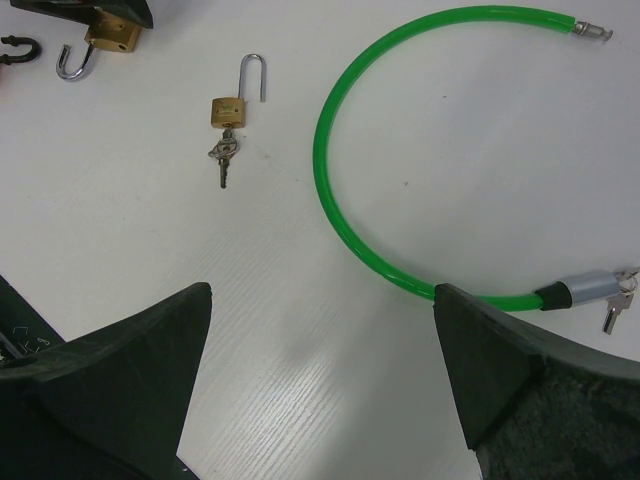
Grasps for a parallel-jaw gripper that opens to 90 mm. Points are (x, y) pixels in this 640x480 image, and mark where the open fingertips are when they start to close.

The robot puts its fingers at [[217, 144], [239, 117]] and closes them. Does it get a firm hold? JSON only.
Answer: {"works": false, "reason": "too_narrow"}

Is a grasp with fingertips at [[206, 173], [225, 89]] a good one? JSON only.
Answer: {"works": true}

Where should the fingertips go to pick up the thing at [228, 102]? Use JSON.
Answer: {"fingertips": [[198, 127], [260, 123]]}

